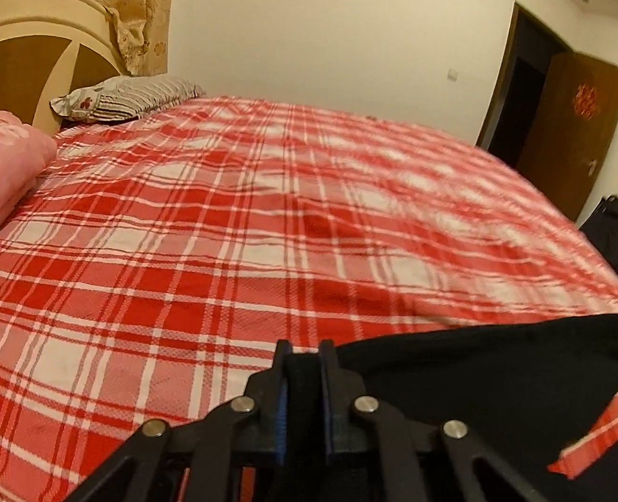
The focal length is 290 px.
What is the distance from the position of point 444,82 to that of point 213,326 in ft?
7.988

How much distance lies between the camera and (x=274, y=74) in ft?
5.719

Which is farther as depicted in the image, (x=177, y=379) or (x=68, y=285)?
(x=68, y=285)

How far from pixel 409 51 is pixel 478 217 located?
188.4 centimetres

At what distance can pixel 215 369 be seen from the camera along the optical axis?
0.186m

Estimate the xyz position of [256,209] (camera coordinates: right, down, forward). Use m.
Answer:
(-0.066, -0.053, 0.364)

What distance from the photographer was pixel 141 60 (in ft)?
3.155

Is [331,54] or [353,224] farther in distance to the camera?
[331,54]

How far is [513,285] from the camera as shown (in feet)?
1.174

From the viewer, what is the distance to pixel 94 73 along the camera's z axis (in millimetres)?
693

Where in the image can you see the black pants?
(478,378)

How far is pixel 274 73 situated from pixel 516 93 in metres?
3.650

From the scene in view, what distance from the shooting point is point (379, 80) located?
182.5 cm

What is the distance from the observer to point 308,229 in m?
0.349

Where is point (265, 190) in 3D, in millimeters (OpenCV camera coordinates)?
(-62, -87, 408)

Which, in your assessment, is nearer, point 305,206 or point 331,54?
point 305,206

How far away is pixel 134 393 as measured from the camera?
154mm

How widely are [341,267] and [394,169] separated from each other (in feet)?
1.361
